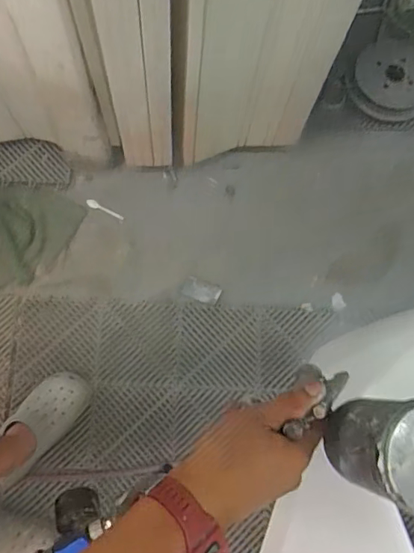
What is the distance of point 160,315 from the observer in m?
1.254

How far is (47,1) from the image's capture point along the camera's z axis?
0.791 meters

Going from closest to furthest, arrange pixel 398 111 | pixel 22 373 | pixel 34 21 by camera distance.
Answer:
1. pixel 34 21
2. pixel 22 373
3. pixel 398 111

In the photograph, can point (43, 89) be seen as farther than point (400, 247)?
No

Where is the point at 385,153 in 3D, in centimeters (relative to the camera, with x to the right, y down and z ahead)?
(48.7, -33.4, 137.8)

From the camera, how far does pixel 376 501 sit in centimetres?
66.0

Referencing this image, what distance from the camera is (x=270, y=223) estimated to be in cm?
135.6

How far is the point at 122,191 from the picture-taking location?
1.315 metres

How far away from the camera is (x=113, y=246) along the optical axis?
4.218 feet

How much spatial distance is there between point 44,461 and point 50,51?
2.869 feet

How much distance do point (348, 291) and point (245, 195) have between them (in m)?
0.371

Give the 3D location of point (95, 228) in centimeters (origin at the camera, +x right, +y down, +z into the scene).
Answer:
(-29.1, -12.5, 129.6)

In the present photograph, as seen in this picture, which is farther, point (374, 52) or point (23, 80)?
point (374, 52)

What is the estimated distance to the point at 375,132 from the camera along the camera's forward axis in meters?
1.388

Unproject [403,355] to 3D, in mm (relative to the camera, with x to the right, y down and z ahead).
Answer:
(229, 91, 595)

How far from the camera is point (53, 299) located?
123.8cm

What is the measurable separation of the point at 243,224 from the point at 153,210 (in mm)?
243

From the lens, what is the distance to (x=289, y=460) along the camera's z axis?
40.0 cm

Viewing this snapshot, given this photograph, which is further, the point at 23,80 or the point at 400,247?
the point at 400,247

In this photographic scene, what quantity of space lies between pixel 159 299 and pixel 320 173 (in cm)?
56.1

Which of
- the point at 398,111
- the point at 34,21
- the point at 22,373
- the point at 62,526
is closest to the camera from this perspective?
the point at 62,526

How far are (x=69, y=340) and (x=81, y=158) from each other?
18.34 inches

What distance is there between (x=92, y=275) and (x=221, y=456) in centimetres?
93.0
